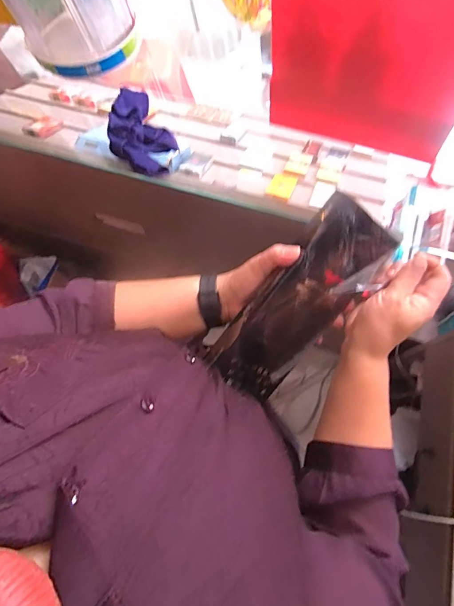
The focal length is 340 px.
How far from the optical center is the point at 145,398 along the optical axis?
26.7 cm

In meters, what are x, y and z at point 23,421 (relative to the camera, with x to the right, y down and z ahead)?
(-0.116, 0.066, 0.225)

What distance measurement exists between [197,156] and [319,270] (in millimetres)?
624

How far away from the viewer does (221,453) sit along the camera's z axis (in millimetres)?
259

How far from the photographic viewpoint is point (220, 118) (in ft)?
3.42

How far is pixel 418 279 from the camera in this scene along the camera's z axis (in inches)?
13.21

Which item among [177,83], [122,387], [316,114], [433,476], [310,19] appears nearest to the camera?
[122,387]

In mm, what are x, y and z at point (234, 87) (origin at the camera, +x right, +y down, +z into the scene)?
(68, -1412, 2121)

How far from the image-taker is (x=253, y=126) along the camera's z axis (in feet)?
3.18

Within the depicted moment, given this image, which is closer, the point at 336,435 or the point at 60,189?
the point at 336,435

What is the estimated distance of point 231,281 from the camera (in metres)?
0.40

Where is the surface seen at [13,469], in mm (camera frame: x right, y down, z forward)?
(-107, 83, 201)

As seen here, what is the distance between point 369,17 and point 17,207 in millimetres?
1185

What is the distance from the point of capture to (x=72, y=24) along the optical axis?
27.34 inches

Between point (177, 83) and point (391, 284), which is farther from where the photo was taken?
point (177, 83)

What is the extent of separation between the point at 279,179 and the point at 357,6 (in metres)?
0.46

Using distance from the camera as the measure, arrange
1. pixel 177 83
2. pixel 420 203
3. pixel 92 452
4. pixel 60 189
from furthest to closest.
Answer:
pixel 177 83 → pixel 60 189 → pixel 420 203 → pixel 92 452

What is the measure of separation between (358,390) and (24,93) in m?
1.29

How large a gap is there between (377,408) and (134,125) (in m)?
0.53

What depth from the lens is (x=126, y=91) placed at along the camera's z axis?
0.58m

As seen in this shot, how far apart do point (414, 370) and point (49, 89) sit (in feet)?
4.52

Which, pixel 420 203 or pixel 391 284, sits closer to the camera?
pixel 391 284

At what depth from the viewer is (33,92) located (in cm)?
109.9
